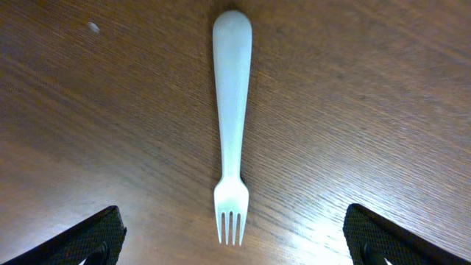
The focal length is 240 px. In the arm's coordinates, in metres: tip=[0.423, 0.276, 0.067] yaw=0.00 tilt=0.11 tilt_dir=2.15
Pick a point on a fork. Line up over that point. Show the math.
Fork: pixel (232, 28)
Where the gripper would land: (241, 146)
Error right in the image ≈ -0.006 m
Error up in the image ≈ 0.073 m
Image right, in the arm's axes = (cos(yaw), sin(yaw)) = (cos(0.00), sin(0.00)) = (1.000, 0.000)
Image up, in the arm's axes = (-sin(yaw), cos(yaw)) = (0.000, 1.000)
Move = error right × image right + error up × image up = -0.006 × (1.000, 0.000) + 0.073 × (0.000, 1.000) = (-0.006, 0.073) m
Goal = tip + move = (0.423, 0.276) + (-0.006, 0.073) = (0.417, 0.349) m
Length of the move = √((-0.006)² + 0.073²) = 0.073 m
Lined up to begin with (within 0.02 m)? 0.073 ≥ 0.02, so no
